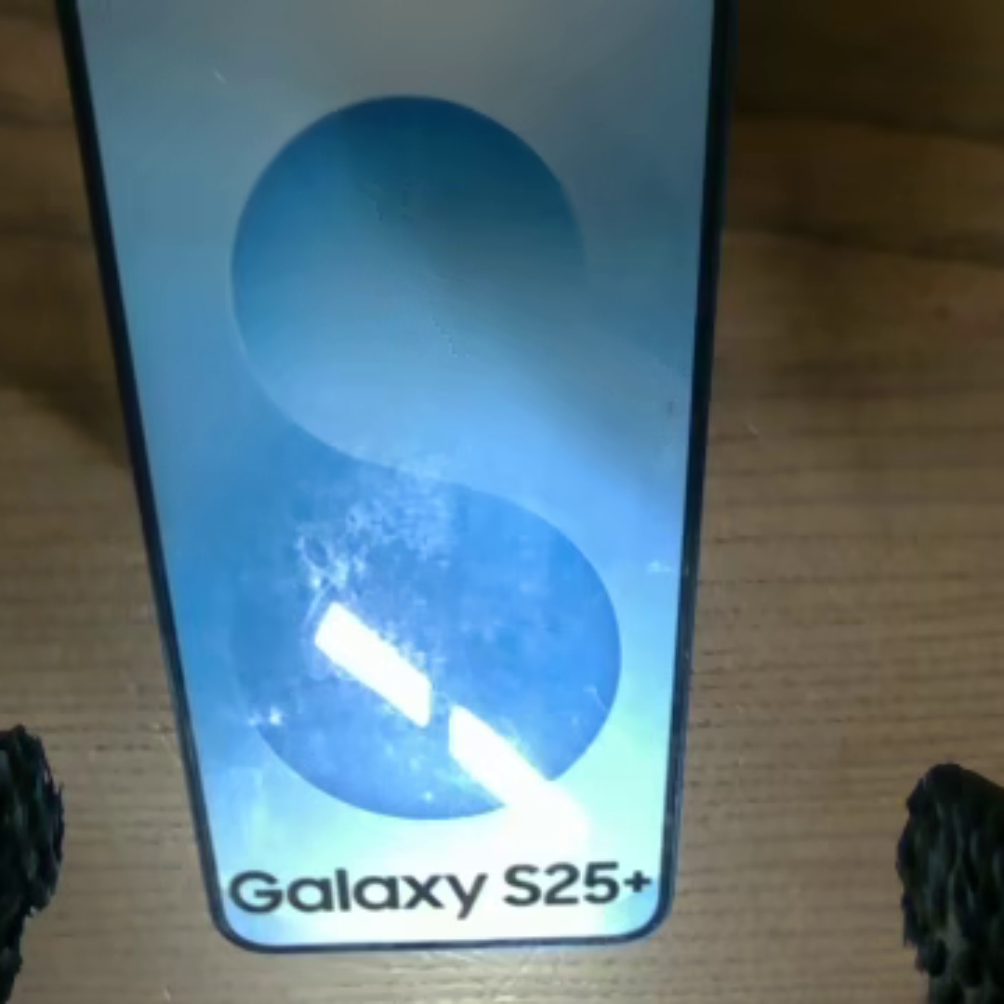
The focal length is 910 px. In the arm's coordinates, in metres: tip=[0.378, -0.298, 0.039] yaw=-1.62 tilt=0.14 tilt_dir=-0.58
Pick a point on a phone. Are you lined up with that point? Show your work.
Phone: at (405, 177)
Where the gripper would land: (453, 660)
Gap right in the image: about -0.005 m
Gap up in the image: about 0.064 m
Image right, in the arm's axes = (cos(yaw), sin(yaw)) = (cos(-1.62), sin(-1.62)) = (-0.049, -0.999)
Image up, in the arm's axes = (-sin(yaw), cos(yaw)) = (0.999, -0.049)
Move = gap right * image right + gap up * image up = -0.005 * (-0.049, -0.999) + 0.064 * (0.999, -0.049) = (0.064, 0.002) m
New position = tip + move = (0.378, -0.298) + (0.064, 0.002) = (0.442, -0.296) m
Distance to move = sqrt(0.064^2 + 0.002^2) = 0.064 m
Lined up (within 0.02 m)? 0.064 >= 0.02, so no
